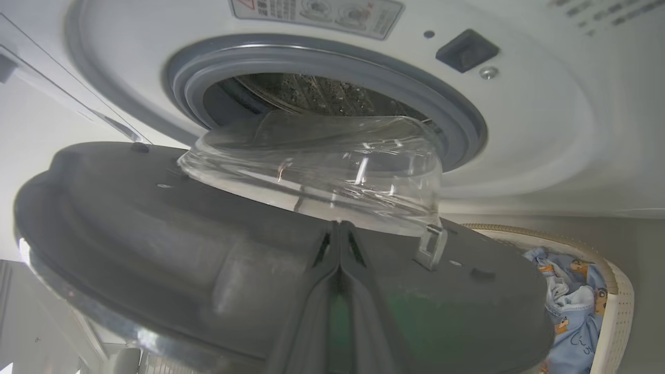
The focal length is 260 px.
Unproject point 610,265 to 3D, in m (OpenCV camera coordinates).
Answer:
(0.399, 0.085, 0.344)

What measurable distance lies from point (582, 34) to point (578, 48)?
0.038ft

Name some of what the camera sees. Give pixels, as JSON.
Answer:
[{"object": "drum", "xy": [311, 96]}, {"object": "glass bowl", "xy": [322, 165]}]

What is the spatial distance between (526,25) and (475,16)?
0.025m

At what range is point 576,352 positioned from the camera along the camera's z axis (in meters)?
0.328

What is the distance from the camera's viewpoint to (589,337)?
1.048 ft

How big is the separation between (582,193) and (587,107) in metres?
0.195

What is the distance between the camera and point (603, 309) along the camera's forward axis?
0.323 m

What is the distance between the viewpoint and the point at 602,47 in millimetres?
119

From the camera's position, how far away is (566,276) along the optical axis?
0.394 m

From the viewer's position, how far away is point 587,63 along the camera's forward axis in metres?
0.133

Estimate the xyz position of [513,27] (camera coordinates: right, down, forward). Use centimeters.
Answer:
(9.2, -9.0, 12.4)

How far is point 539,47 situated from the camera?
132 mm

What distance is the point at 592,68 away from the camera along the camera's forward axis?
0.136 meters
